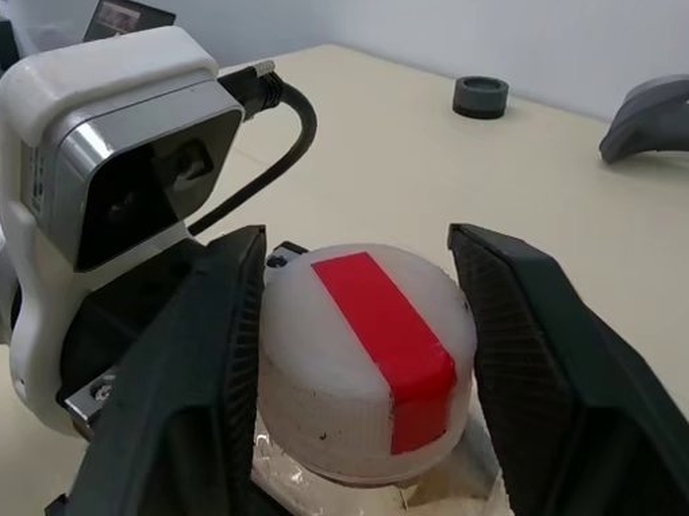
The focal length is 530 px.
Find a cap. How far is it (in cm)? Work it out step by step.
Pixel: (365, 357)
Edges: (363, 487), (370, 244)
Apparent span = sqrt((370 - 363)**2 + (487 - 244)**2) = 243 px
True span ~ 4.0 cm
Distance = focal length * true span / apparent span = 530 * 4.0 / 243 = 8.7 cm
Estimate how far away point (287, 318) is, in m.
0.09
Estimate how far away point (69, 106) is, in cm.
9.8
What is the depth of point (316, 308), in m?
0.09
